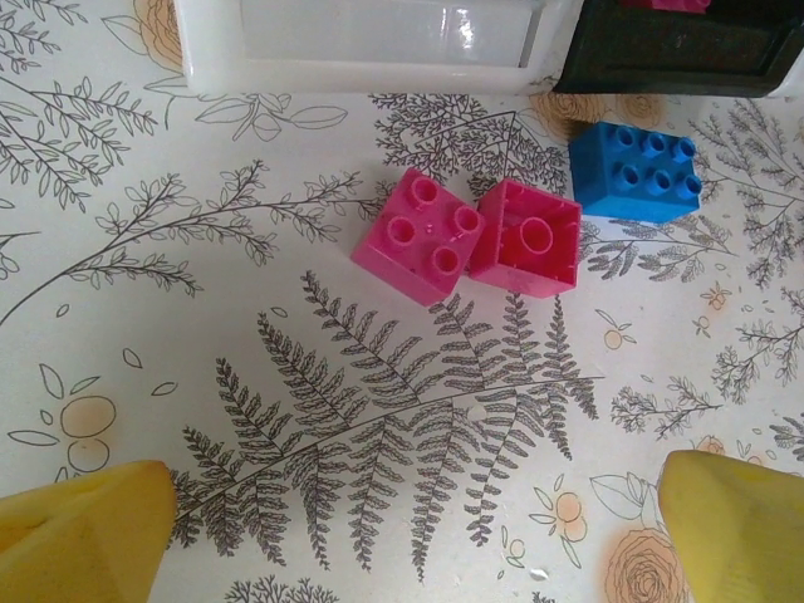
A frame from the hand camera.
Compute the real length of the blue brick near column 632, row 172. Measure in mm. Tell me briefly.
Estimated 51 mm.
For this photo, is the blue brick near column 632, row 172 or the small magenta-pink lego brick near column 422, row 238 closer to the camera? Answer in a sentence.
The small magenta-pink lego brick is closer to the camera.
What's the small magenta-pink lego brick near column 422, row 238's width? Measure in mm. Answer in a sentence.
My estimate is 30 mm.
From this photo, how wide is the blue brick near column 632, row 172? Measure in mm. Tell me briefly.
The blue brick near column 632, row 172: about 36 mm.
